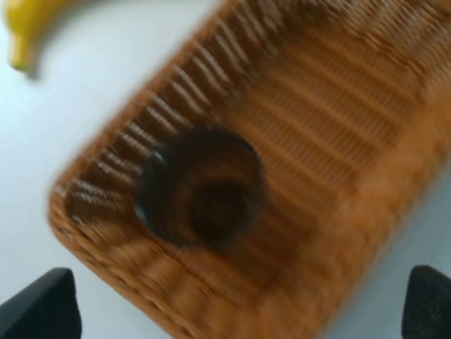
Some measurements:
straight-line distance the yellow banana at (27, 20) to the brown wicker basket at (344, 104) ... 28 cm.
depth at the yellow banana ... 37 cm.
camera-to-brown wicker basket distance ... 33 cm.
